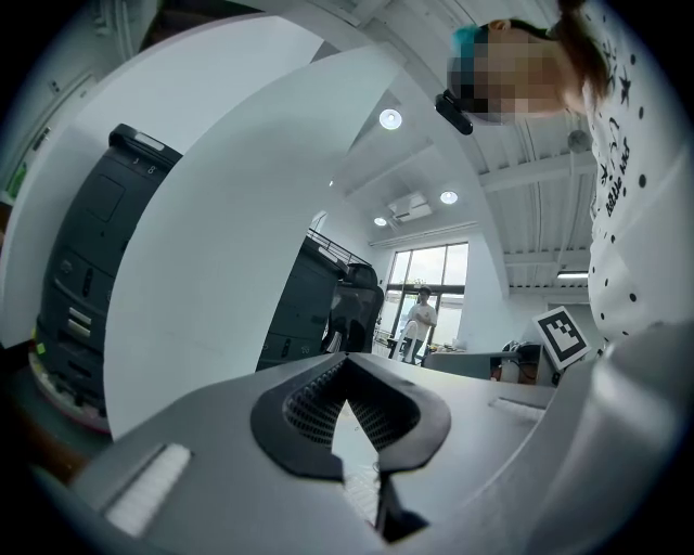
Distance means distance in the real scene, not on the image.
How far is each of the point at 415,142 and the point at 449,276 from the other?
417.3 cm

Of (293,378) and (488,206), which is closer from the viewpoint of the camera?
(293,378)

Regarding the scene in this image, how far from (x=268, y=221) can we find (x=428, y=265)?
20.769 ft

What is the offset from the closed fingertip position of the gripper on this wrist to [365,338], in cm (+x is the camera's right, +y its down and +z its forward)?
(12.2, 37.7, 91.1)

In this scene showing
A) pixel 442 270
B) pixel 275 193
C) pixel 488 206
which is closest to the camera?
pixel 275 193

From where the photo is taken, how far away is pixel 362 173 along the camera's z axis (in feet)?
16.591

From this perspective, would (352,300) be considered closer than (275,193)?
No

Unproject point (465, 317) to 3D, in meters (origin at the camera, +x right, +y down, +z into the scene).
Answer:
(3.380, 1.249, 3.945)

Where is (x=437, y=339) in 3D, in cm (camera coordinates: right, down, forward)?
(284.7, 208.8, 450.6)

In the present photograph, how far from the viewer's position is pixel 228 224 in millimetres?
169

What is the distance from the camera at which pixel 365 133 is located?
366.2cm

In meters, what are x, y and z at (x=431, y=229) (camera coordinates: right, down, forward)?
(3.019, -1.561, 5.338)

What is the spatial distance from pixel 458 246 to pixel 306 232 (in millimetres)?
6207

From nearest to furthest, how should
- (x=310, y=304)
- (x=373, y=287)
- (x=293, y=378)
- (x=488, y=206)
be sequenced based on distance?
(x=293, y=378)
(x=310, y=304)
(x=373, y=287)
(x=488, y=206)

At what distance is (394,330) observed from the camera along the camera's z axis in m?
5.700

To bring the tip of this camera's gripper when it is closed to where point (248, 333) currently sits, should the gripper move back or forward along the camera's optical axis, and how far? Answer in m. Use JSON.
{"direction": "forward", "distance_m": 0.073}

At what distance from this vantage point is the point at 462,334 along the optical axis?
3.832 meters

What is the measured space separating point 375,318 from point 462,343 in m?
4.362

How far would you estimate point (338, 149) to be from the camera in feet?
0.864

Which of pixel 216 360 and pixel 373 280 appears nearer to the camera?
pixel 216 360

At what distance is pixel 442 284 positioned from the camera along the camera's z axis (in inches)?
196.93

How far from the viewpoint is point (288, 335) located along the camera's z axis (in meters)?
0.664

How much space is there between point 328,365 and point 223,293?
16.0 cm

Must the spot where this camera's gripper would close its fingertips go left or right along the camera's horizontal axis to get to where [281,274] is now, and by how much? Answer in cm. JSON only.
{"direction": "left", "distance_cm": 9.4}

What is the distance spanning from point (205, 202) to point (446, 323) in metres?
5.687

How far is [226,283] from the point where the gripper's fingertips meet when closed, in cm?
16.6

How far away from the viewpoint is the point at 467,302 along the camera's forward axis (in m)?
4.038
